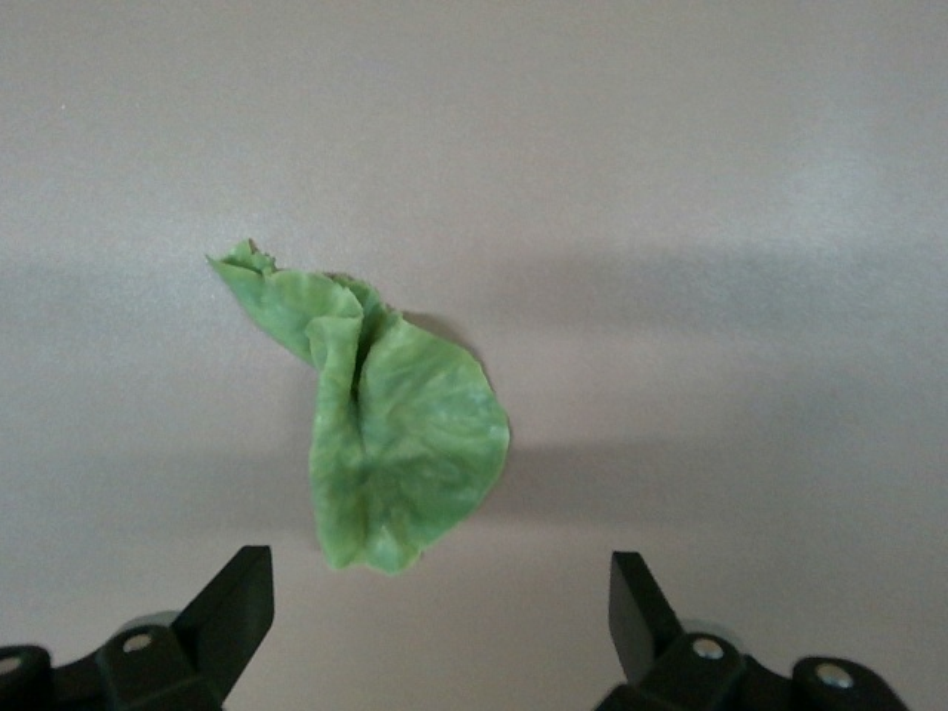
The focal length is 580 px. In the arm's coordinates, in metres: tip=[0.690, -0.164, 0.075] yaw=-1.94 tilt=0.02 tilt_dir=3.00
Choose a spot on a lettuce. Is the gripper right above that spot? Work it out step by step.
Lettuce: pixel (394, 430)
Going straight down, the gripper lands at: (453, 490)
Error right in the picture ~ -0.023 m
Error up in the picture ~ 0.028 m
Picture right, in the arm's axes = (cos(yaw), sin(yaw)) = (cos(-1.94), sin(-1.94)) = (-0.361, -0.933)
Picture up, in the arm's axes = (-sin(yaw), cos(yaw)) = (0.933, -0.361)
Move = error right * picture right + error up * picture up = -0.023 * (-0.361, -0.933) + 0.028 * (0.933, -0.361) = (0.034, 0.011) m
Target = tip + move = (0.690, -0.164) + (0.034, 0.011) = (0.724, -0.153) m
Distance to move = sqrt(0.034**2 + 0.011**2) = 0.036 m
Lined up (within 0.02 m)? 0.036 >= 0.02, so no
